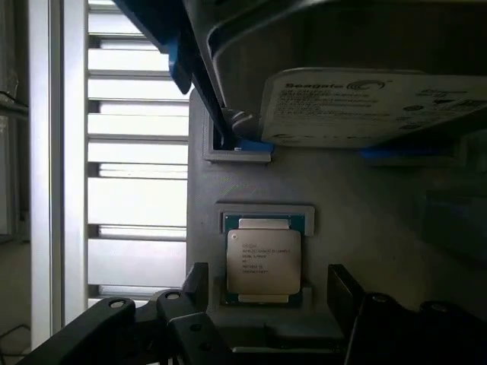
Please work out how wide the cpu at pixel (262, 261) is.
4.2 centimeters
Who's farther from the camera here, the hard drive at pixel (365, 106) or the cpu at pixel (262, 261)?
the cpu
